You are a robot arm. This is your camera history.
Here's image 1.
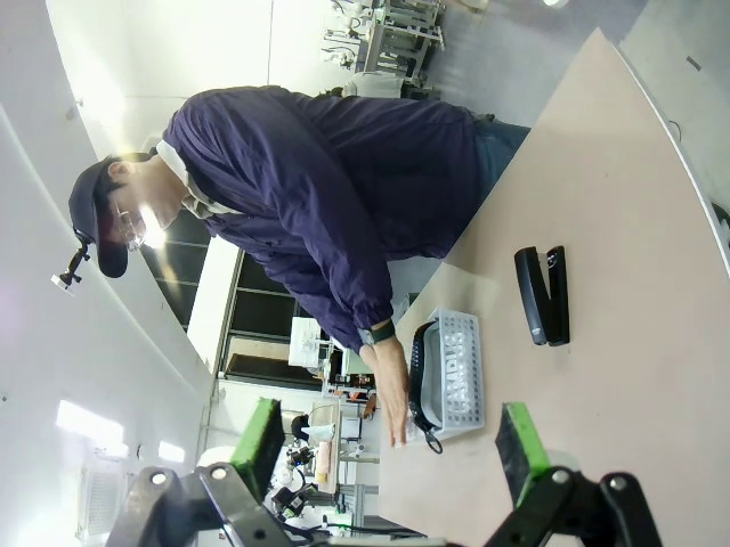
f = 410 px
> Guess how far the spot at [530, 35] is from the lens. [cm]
Depth: 219.4 cm.
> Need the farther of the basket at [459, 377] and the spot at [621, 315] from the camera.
The basket at [459, 377] is more distant.
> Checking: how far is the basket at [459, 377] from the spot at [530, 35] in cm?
Straight line: 249.7 cm.
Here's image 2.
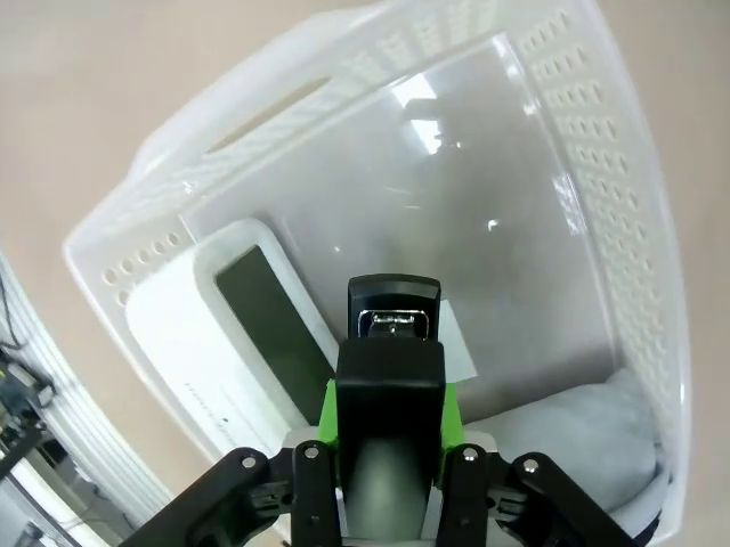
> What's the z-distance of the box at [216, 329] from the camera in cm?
Roughly 15.0 cm from the viewpoint.
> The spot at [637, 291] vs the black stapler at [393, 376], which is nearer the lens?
It's the black stapler at [393, 376].
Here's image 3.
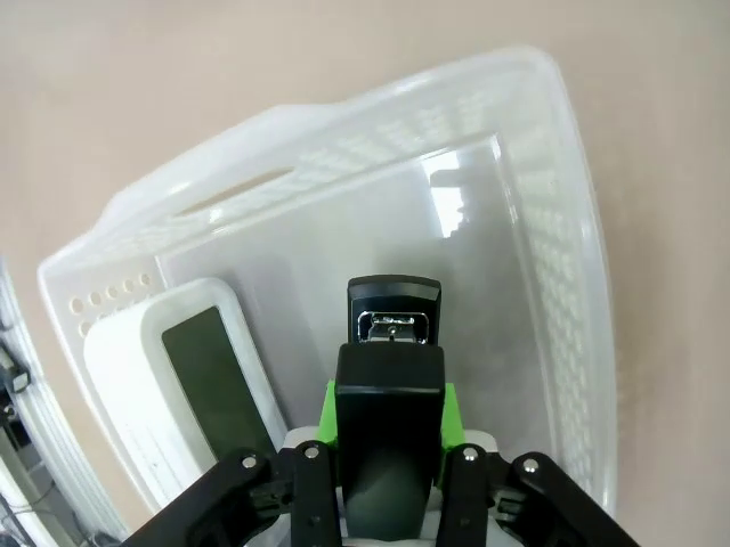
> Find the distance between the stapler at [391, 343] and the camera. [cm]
Looks like 11.0 cm.
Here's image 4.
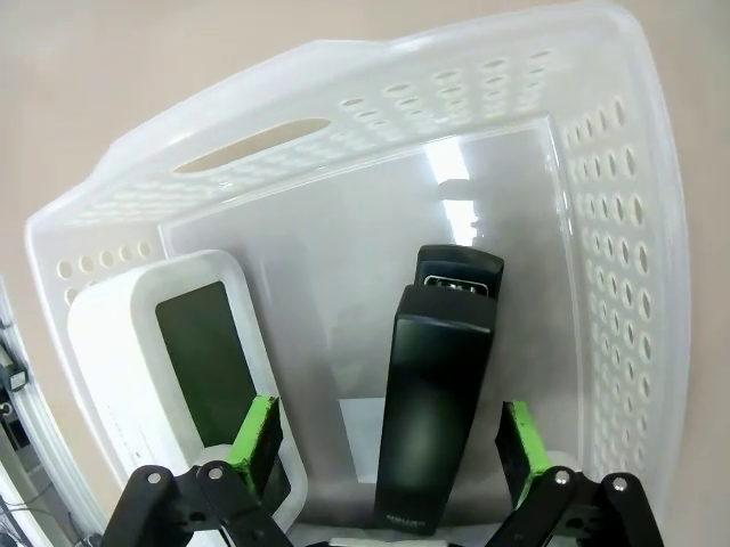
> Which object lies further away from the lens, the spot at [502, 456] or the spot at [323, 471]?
The spot at [323, 471] is deeper.
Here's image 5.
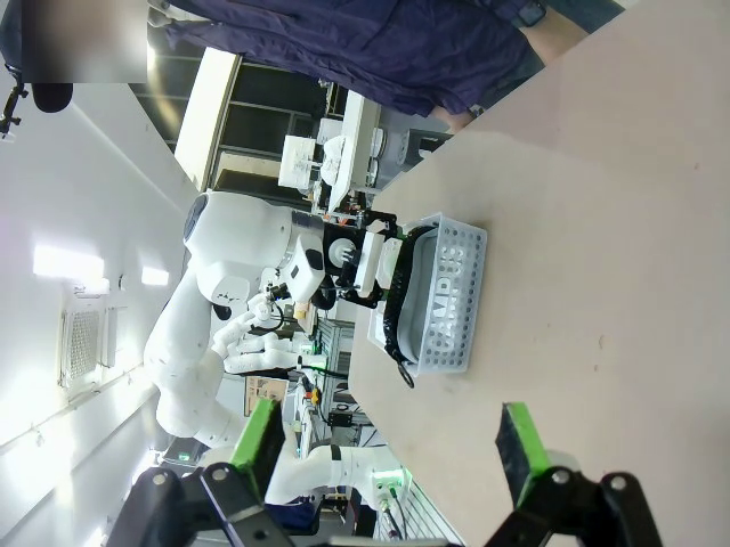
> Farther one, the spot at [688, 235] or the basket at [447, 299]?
I'd go with the basket at [447, 299].
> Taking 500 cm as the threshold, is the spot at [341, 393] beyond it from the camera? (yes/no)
no
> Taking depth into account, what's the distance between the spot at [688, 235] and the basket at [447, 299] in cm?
Close to 34.5 cm.
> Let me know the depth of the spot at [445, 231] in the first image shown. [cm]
It's about 86.4 cm away.
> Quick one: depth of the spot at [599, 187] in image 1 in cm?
Roughly 40.0 cm from the viewpoint.
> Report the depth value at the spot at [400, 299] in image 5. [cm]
It's about 56.0 cm away.
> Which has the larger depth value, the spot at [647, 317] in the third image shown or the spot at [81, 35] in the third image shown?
I'd go with the spot at [81, 35] in the third image shown.
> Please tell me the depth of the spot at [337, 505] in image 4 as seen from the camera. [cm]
Somewhere near 21.3 cm.
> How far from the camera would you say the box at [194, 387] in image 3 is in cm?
16.4 cm, roughly.
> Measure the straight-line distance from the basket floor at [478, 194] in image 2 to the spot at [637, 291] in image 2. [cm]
That's roughly 8.5 cm.
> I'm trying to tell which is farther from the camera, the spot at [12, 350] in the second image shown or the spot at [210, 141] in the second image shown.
That's the spot at [12, 350] in the second image shown.
